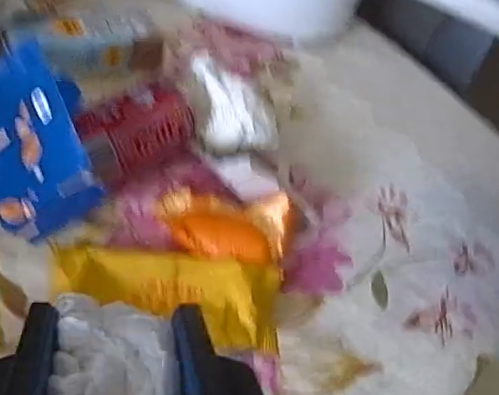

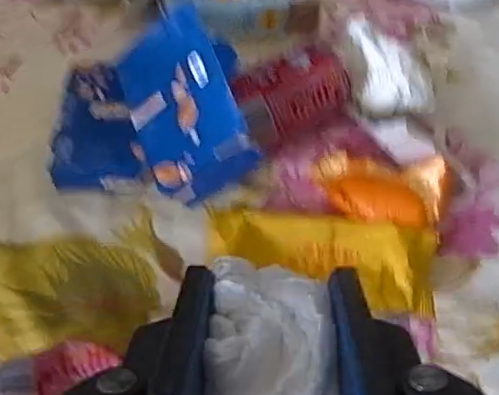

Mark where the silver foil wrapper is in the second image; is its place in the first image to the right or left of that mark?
left
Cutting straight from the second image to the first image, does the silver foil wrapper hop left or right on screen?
left
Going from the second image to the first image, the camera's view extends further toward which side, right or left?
right
